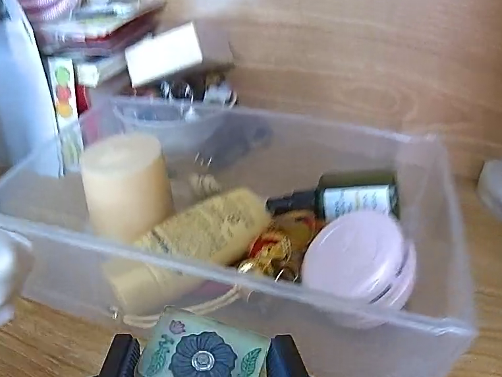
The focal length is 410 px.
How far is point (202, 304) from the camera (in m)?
0.178
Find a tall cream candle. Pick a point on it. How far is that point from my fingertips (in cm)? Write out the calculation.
Where the fingertips would meet: pixel (203, 359), depth ≈ 12.9 cm
Tall cream candle: pixel (124, 167), depth ≈ 23.5 cm
Ahead = object depth - fingertip depth = 23.5 - 12.9 = 10.6 cm
Right of the fingertips ≈ -4.6 cm
Down from the fingertips ≈ -8.4 cm
Distance = sqrt(ahead^2 + right^2 + down^2) = sqrt(10.6^2 + (-4.6)^2 + (-8.4)^2) = 14.3 cm
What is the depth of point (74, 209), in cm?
29.7
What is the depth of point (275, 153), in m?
0.285
